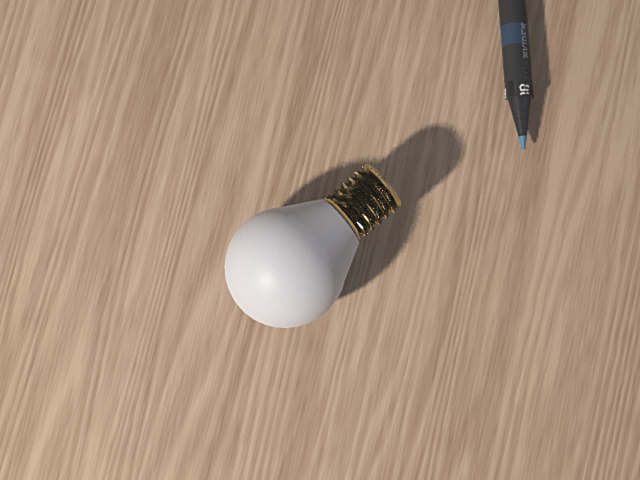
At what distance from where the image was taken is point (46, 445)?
0.562 m

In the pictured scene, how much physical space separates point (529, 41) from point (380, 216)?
116 mm

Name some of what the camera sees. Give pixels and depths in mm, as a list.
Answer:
- bulb (304, 251): 527 mm

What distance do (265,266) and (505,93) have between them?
151 mm

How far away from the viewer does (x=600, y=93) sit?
0.598 metres

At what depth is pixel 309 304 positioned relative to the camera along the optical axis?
533 millimetres

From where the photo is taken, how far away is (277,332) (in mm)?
574

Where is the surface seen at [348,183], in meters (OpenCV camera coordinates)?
(0.013, -0.025, 0.560)

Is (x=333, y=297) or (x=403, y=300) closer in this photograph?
(x=333, y=297)

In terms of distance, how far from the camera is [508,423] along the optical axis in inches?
22.49

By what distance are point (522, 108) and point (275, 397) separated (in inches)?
6.99

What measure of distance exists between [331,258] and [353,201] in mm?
29

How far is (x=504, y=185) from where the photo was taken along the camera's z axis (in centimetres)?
58.9

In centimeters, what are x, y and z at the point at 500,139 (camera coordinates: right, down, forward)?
(8.6, -4.8, 59.3)

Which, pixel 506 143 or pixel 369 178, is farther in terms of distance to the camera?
pixel 506 143

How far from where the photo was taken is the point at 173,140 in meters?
0.586

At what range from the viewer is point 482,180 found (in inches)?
23.19
